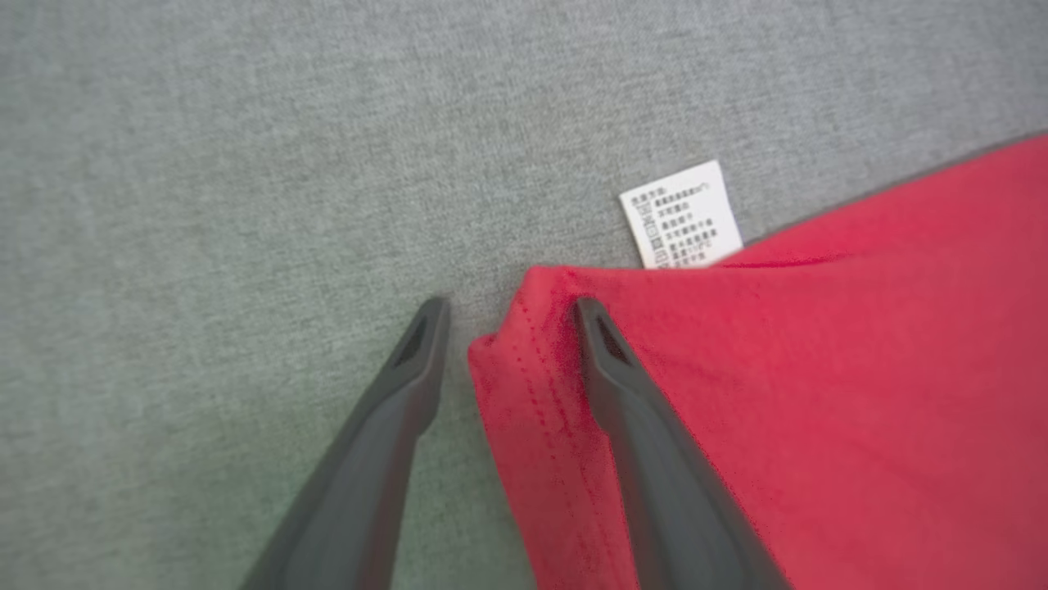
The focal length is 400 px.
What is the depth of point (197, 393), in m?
0.093
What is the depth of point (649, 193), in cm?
9.7
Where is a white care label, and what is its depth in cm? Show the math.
Location: (678, 207)
Edges: (635, 239), (730, 205)
Span in the image = sqrt((730 - 635)^2 + (239 - 205)^2) = 101 px
Physical span: about 2.5 cm
Depth = focal length * physical span / span in the image = 400 * 2.5 / 101 = 9.9 cm
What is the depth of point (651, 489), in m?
0.062
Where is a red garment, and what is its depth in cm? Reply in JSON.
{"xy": [842, 351], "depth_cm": 10.0}
